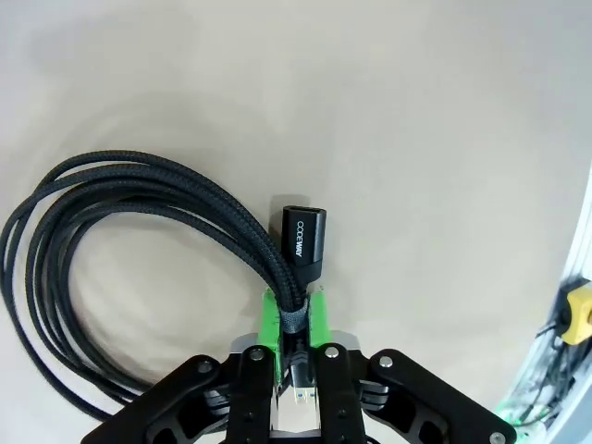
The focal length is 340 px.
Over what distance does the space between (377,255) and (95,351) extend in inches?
6.26

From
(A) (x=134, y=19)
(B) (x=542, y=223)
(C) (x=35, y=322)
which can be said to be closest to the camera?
(A) (x=134, y=19)

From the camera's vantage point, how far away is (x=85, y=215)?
0.126 metres

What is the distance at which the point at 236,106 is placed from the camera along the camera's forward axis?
129 millimetres

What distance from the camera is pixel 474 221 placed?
0.527ft

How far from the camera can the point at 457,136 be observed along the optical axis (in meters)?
0.144

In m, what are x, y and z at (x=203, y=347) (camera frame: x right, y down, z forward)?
(-0.048, 0.062, 0.165)

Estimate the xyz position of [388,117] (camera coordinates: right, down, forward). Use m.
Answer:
(0.041, -0.049, 0.138)

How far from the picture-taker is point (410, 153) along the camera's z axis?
0.144 metres

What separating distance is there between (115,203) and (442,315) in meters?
0.180

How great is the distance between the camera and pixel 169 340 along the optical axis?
0.531 ft

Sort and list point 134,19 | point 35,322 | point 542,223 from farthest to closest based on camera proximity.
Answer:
point 542,223 → point 35,322 → point 134,19

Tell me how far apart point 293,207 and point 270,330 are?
0.048 m

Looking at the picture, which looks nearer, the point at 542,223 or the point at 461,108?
the point at 461,108

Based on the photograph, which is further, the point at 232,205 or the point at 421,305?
the point at 421,305

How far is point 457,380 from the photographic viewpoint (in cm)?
20.3

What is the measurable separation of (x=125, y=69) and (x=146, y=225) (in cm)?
6.9

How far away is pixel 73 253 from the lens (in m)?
0.137

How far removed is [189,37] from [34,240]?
11.5cm

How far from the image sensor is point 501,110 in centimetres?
14.2

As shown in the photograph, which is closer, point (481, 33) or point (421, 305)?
point (481, 33)

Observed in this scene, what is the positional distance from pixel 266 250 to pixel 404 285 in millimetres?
82

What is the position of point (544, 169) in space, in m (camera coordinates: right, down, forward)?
(0.146, -0.035, 0.156)
